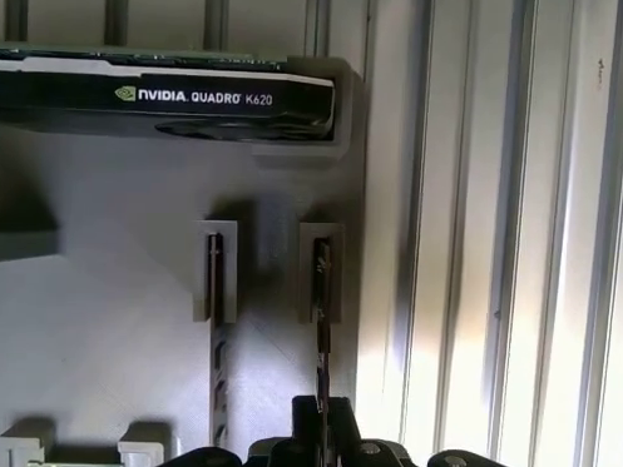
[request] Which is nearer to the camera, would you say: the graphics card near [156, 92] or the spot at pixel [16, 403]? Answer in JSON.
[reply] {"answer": "graphics card near [156, 92]"}
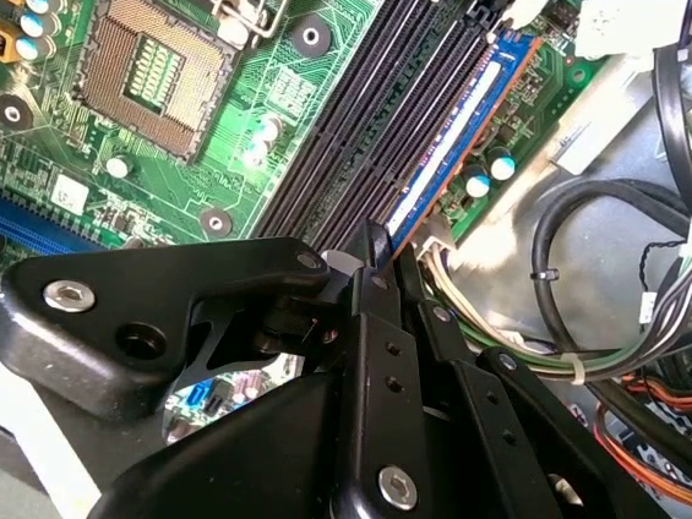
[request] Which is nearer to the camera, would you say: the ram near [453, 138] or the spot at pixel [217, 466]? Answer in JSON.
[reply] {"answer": "spot at pixel [217, 466]"}
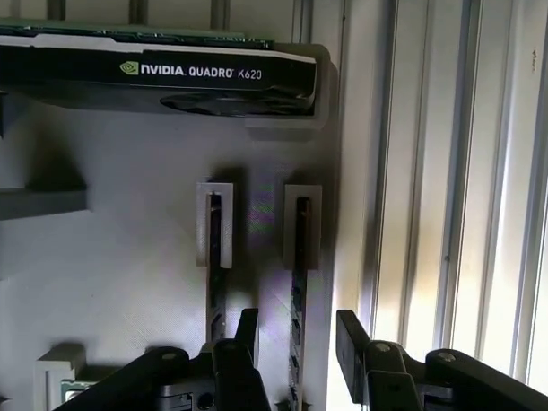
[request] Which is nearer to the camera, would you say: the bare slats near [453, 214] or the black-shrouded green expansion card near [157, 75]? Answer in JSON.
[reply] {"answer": "black-shrouded green expansion card"}
